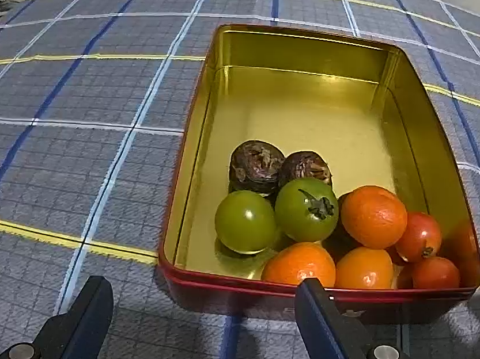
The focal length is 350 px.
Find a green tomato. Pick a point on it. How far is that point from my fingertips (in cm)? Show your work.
Where the fingertips would meet: at (200, 281), depth ≈ 13.1 cm
Green tomato: at (307, 203), depth ≈ 17.6 cm
Forward = object depth − fingertip depth = 17.6 − 13.1 = 4.5 cm
Right of the fingertips ≈ 5.5 cm
Down from the fingertips ≈ -2.7 cm
Straight-line distance = √(forward² + right² + down²) = √(4.5² + 5.5² + (-2.7)²) = 7.6 cm
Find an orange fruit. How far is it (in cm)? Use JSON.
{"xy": [374, 217], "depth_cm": 17.0}
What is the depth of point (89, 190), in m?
0.250
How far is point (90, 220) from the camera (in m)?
0.234
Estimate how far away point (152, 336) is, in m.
0.185
